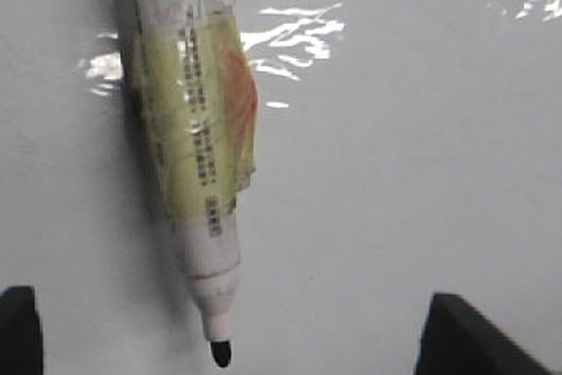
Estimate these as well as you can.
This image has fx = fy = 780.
### As viewed from the wrist camera, by how much is the marker above or below the gripper's line (mm)? No need to be exact. Spell it out.
Twenty-two millimetres up.

### Along the direction of approach, how far does the marker lie ahead of the tips (mm)? No need to be exact. Spell it out.
Sixty-eight millimetres.

### Determine the left-right offset of the marker from the fingertips. [mm] No need to be exact. Spell it out.
Nine millimetres left.

